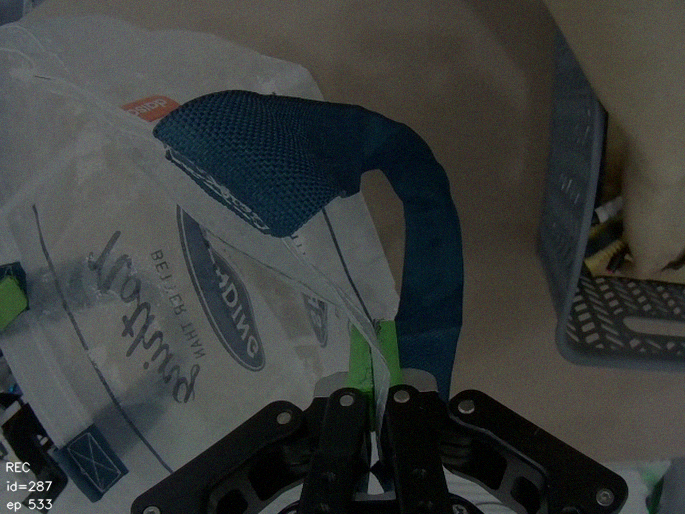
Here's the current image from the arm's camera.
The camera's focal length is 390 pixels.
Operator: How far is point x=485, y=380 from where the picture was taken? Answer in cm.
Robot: 34.2 centimetres.
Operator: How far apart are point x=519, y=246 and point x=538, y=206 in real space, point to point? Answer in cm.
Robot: 3.7 centimetres.
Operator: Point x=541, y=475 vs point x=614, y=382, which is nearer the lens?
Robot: Point x=541, y=475.
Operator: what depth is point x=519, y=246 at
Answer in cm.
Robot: 29.7 centimetres.
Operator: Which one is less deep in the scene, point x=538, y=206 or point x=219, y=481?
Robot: Point x=219, y=481.
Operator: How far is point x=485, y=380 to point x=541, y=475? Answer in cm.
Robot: 29.1 centimetres.
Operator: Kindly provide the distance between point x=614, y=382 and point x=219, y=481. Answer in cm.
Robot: 36.5 centimetres.
